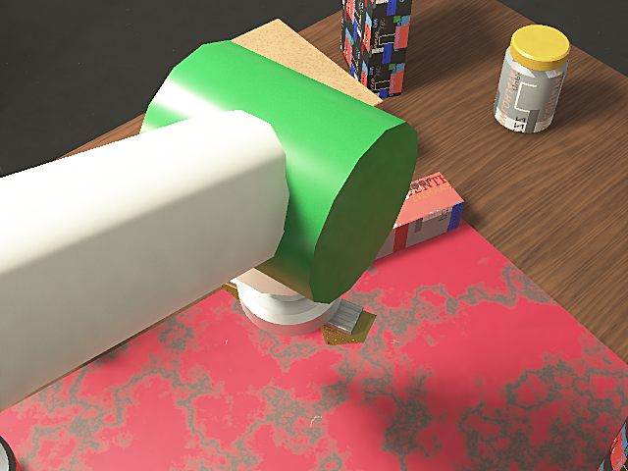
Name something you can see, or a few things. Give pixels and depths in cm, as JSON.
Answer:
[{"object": "jar", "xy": [532, 78], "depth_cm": 84.4}]

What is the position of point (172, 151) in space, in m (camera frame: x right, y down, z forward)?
(-0.060, -0.035, 0.375)

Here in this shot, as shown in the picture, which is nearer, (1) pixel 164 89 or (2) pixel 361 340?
(1) pixel 164 89

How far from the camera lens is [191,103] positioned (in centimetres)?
43.7

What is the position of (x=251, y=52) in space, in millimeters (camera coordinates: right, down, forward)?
(-33, -97, 469)

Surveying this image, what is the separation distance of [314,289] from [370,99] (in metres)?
0.401

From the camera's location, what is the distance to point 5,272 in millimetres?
290

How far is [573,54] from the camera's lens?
988 mm

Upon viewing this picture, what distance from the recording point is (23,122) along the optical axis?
6.876 feet

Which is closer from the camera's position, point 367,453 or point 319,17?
point 367,453

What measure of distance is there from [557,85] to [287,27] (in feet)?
0.882

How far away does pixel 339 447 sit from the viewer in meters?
0.669

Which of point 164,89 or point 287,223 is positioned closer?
point 287,223

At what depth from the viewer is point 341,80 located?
0.821 meters

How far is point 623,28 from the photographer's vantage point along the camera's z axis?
2376 millimetres

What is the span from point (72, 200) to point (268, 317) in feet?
0.818

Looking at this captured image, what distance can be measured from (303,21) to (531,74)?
5.265 feet

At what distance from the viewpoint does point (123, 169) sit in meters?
0.352
